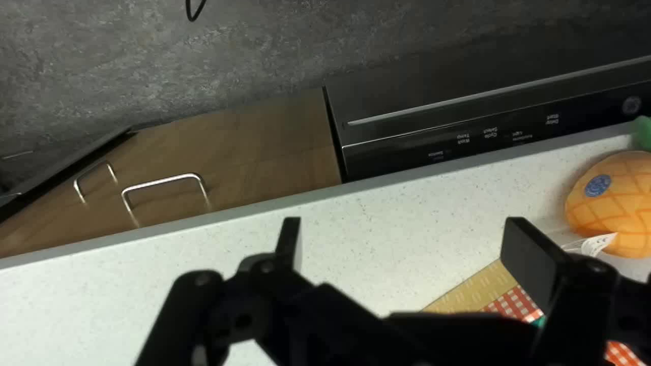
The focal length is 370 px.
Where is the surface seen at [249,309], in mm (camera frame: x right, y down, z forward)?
(-24, 38, 114)

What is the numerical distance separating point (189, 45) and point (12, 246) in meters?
0.87

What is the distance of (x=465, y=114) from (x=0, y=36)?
138.5 centimetres

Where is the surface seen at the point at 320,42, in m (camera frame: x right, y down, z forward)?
(-0.022, -0.442, 1.165)

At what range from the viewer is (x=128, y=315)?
16.48 inches

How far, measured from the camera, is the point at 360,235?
39.0cm

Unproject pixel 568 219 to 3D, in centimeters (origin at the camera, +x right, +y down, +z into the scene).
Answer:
(24.4, 3.5, 37.8)

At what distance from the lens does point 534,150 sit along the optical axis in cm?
36.9

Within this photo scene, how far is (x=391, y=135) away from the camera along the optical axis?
420 mm

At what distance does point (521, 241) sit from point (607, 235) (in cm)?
27.3

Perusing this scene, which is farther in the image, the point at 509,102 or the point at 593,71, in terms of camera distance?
the point at 593,71

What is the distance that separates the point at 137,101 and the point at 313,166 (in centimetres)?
96.7

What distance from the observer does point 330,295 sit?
3.73 inches

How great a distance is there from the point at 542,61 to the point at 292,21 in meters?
0.76

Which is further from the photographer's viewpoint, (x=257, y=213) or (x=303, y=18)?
(x=303, y=18)

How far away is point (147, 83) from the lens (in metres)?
1.20

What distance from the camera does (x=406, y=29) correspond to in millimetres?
1159

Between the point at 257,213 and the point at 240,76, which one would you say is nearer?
the point at 257,213

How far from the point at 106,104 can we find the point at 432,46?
3.519ft

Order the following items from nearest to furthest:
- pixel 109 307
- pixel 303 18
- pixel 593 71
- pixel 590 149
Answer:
pixel 590 149, pixel 109 307, pixel 593 71, pixel 303 18

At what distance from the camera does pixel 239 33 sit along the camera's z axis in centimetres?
114.5

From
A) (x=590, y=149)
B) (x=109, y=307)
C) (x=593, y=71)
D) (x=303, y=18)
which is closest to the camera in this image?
(x=590, y=149)

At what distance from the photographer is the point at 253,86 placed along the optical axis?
121.2 centimetres
